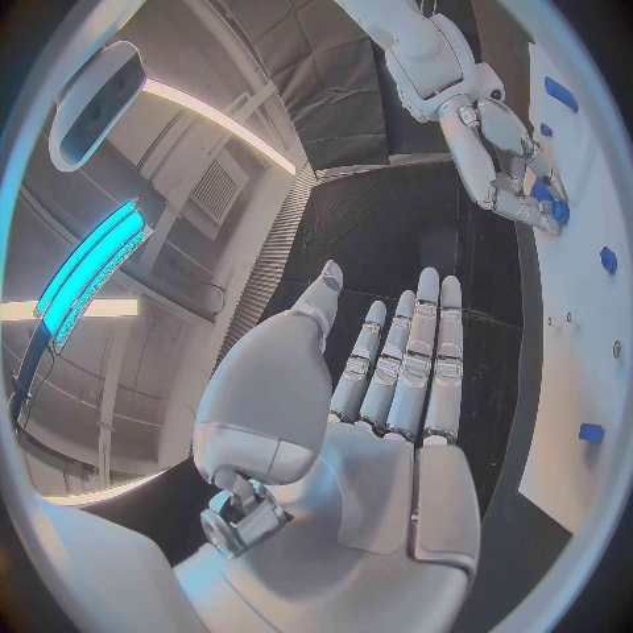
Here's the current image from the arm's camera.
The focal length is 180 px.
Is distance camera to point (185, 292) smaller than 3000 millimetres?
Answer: Yes
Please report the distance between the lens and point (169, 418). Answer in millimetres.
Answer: Looks like 1789 millimetres.
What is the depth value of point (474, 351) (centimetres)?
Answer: The camera is 52.7 centimetres from point (474, 351).
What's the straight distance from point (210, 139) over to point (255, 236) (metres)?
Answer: It's about 1.209 metres.
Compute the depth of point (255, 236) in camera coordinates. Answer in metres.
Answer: Somewhere near 1.945 metres.
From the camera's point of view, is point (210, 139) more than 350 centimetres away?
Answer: No
